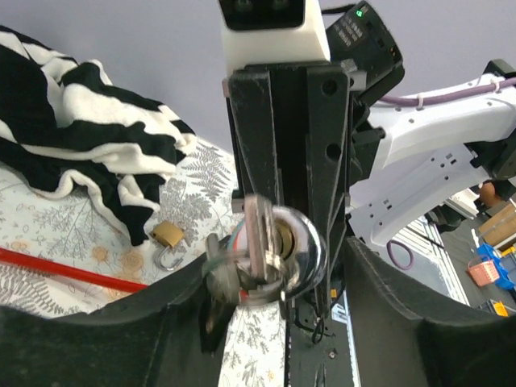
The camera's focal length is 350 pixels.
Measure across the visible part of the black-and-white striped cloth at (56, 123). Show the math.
Actual span: about 18.5 cm
Edges: (26, 179), (91, 60)
Span in pixels = sqrt((91 - 26)^2 + (179 - 60)^2) = 136 px
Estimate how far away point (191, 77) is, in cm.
70.6
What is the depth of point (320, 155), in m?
0.180
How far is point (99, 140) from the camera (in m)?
0.447
